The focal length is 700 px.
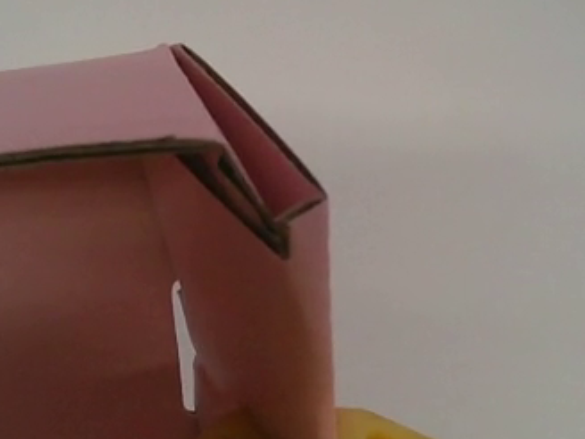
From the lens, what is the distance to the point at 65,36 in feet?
1.130

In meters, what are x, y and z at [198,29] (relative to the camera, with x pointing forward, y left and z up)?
(0.357, 0.048, 0.098)

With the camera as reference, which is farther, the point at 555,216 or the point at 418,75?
the point at 418,75

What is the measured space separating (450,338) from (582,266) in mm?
68

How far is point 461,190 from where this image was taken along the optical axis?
11.80 inches

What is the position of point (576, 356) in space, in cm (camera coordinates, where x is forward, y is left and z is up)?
(25.3, -10.4, -4.9)

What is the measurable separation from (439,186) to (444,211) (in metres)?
0.014

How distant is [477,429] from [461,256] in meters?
0.071

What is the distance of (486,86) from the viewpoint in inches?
13.54

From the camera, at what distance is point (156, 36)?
0.350 m

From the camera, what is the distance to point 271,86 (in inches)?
13.10

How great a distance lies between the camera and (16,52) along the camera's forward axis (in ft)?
1.100

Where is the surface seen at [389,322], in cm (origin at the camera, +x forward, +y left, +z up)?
(25.7, -3.6, -3.7)

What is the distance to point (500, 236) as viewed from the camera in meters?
0.286

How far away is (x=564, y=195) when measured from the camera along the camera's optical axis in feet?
0.992

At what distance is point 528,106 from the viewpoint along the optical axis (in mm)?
338

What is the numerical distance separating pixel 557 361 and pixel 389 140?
0.120 meters

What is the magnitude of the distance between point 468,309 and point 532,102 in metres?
0.130
